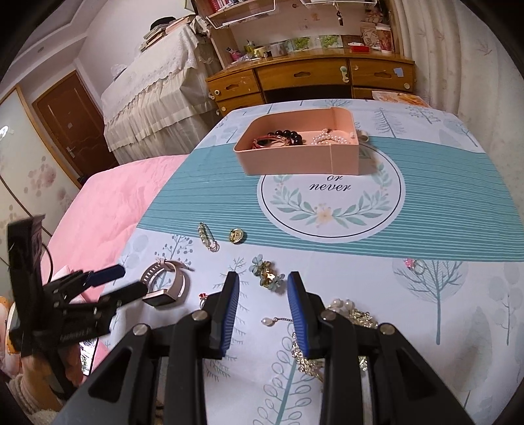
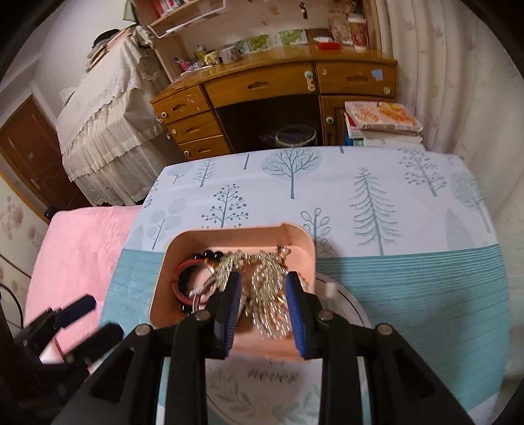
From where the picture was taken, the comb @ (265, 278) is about 8 inches away.
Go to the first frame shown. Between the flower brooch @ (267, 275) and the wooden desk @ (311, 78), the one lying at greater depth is the wooden desk.
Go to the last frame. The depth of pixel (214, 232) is 9 inches.
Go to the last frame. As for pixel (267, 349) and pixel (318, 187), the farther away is pixel (318, 187).
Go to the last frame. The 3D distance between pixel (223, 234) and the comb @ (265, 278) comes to 3 inches.
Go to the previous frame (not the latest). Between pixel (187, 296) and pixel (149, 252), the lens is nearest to pixel (187, 296).
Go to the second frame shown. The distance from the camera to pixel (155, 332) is 3 inches.
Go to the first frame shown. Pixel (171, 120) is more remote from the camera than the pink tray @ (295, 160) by 36 inches.
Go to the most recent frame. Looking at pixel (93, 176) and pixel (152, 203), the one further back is pixel (93, 176).
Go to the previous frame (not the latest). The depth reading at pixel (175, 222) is 12 inches.
